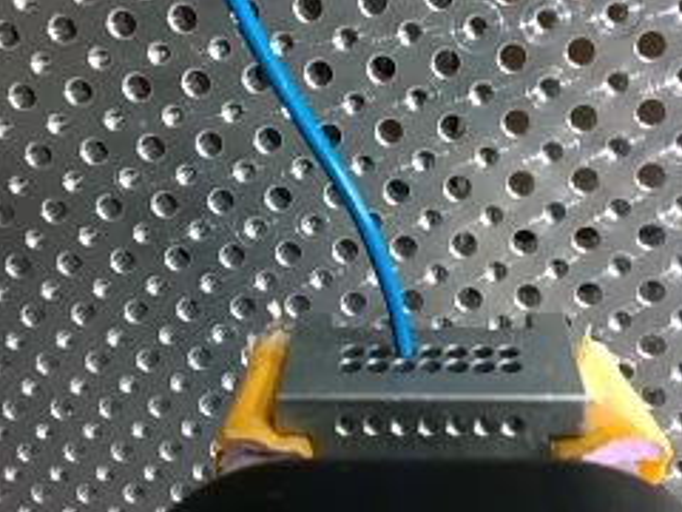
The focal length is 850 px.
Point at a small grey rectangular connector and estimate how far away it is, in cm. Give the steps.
Location: (484, 399)
Edges: (279, 386), (583, 386)
Size in the image = 583 - 279 = 304 px
Real size ~ 4.3 cm
Distance = focal length * real size / size in the image = 850 * 4.3 / 304 = 12.0 cm
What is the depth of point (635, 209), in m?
0.270
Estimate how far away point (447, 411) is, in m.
0.120
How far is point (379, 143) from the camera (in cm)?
27.2
